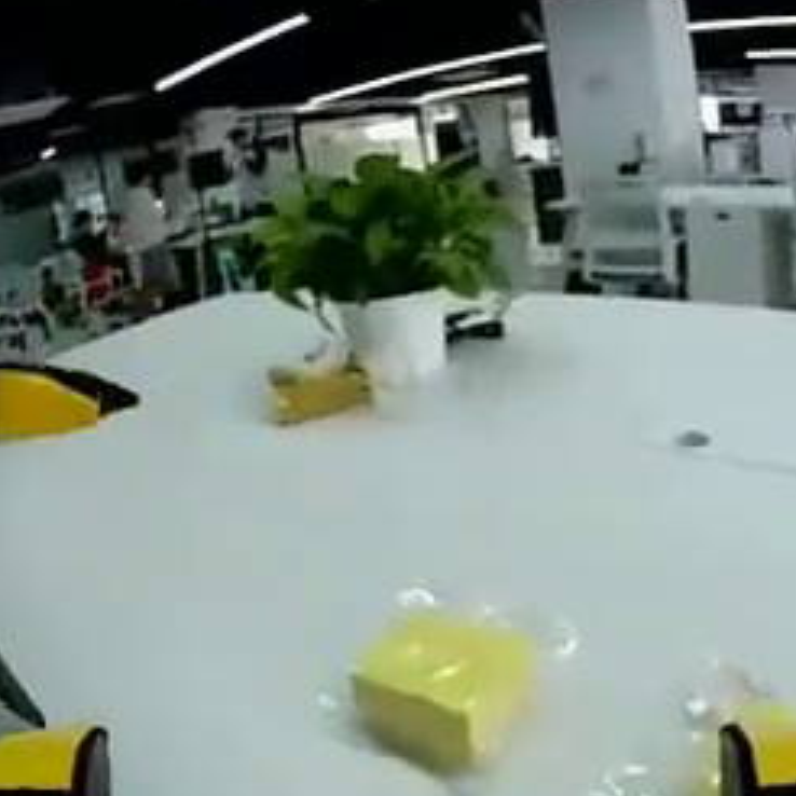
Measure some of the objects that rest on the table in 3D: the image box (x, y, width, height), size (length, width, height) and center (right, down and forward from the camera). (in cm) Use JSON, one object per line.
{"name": "yellow wrapped block", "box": [353, 615, 181, 158], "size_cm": [8.3, 7.5, 4.2], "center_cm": [2.9, 17.1, 36.2]}

